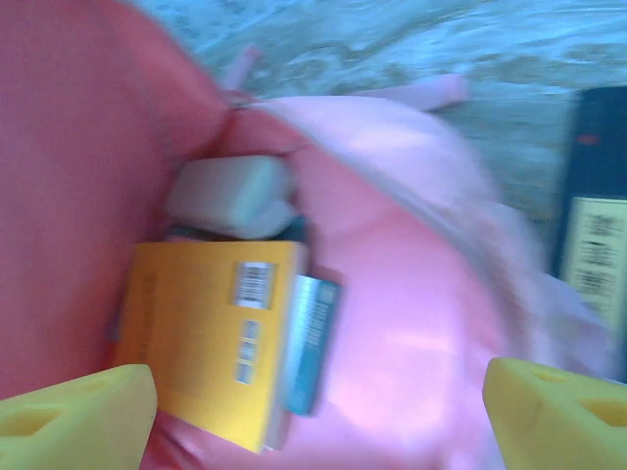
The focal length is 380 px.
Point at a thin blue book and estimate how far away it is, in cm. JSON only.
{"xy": [312, 338], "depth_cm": 24.1}
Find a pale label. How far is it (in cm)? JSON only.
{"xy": [596, 235], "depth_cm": 23.3}
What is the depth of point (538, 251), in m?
0.255
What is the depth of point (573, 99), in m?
0.278
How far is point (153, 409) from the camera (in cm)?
9.5
